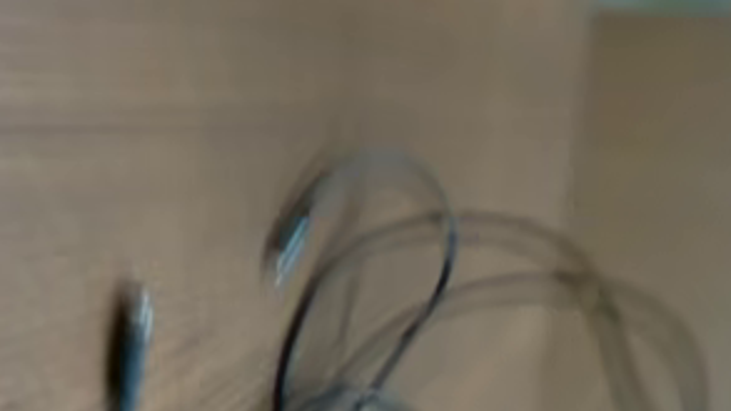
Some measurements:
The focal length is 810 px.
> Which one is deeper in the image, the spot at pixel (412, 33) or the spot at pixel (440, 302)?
the spot at pixel (440, 302)
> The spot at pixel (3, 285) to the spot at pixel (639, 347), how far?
36.4 inches
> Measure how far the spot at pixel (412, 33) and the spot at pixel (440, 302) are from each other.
8.8 inches
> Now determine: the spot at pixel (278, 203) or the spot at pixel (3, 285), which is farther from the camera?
the spot at pixel (278, 203)
